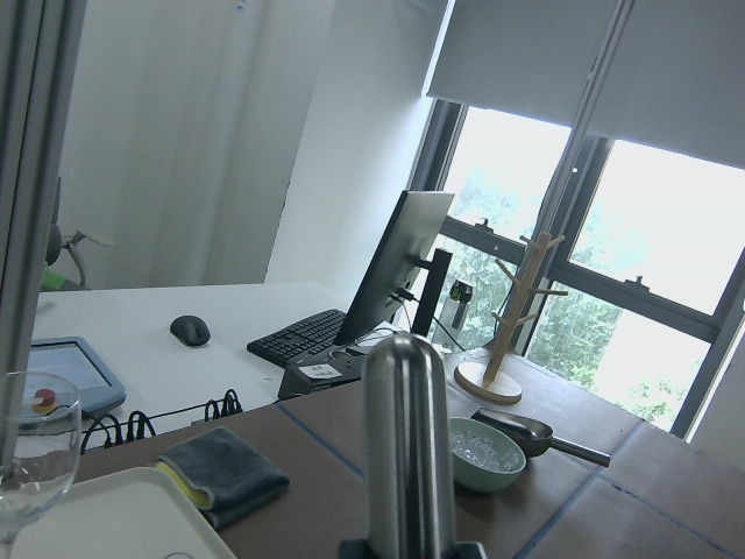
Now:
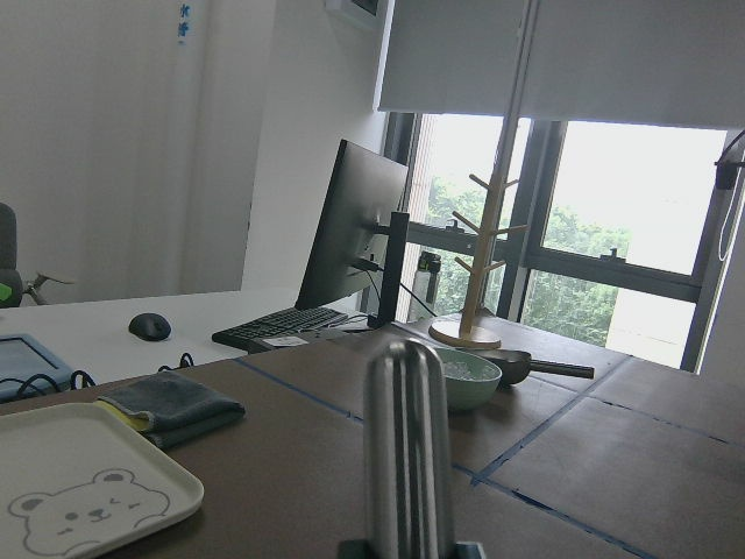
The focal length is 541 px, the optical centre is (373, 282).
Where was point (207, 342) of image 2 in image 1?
[243, 353]
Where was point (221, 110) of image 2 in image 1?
[271, 83]
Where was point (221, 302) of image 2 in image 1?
[254, 297]
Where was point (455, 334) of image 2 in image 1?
[479, 381]
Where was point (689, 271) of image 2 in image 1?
[711, 312]
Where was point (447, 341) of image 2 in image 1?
[471, 390]
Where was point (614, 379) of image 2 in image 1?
[624, 452]
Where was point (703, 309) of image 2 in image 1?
[718, 353]
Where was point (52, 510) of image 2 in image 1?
out of view
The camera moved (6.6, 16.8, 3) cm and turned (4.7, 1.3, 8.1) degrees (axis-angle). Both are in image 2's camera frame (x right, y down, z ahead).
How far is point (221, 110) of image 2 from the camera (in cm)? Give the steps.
In image 1: (271, 83)
Lens distortion: small
Without the rotation = (271, 83) rotated by (-4.7, -1.3, -8.1) degrees = (238, 148)
Disparity in y = 148 − 110 = 38 px
Pixels from centre = 148 − 282 = -134 px
Depth = (focal length × move down − pixels from centre × move ahead) / disparity = (541 × 16.8 − (-134) × 3) / 38 = (9088.8 − (-402)) / 38 = 9490.8 / 38 = 249.8 cm
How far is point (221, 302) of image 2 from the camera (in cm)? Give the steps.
In image 1: (254, 297)
Lens distortion: small
Without the rotation = (254, 297) rotated by (-4.7, -1.3, -8.1) degrees = (247, 359)
Disparity in y = 359 − 302 = 57 px
Pixels from centre = 359 − 282 = 77 px
Depth = (focal length × move down − pixels from centre × move ahead) / disparity = (541 × 16.8 − 77 × 3) / 57 = (9088.8 − 231) / 57 = 8857.8 / 57 = 155.4 cm
